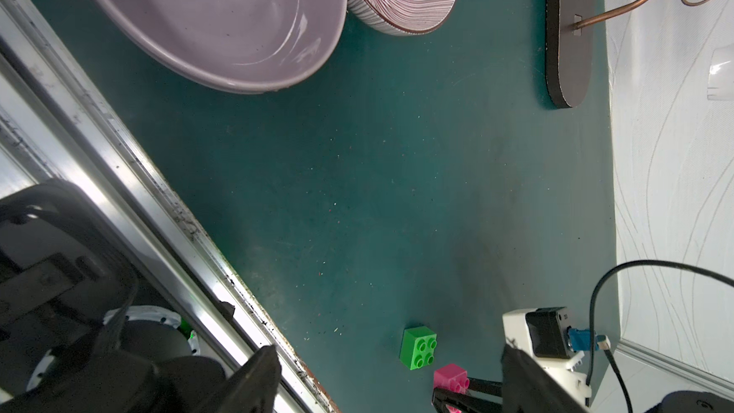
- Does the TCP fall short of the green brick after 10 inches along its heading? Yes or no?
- No
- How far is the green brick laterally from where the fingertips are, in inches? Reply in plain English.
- Just about 1.1 inches right.
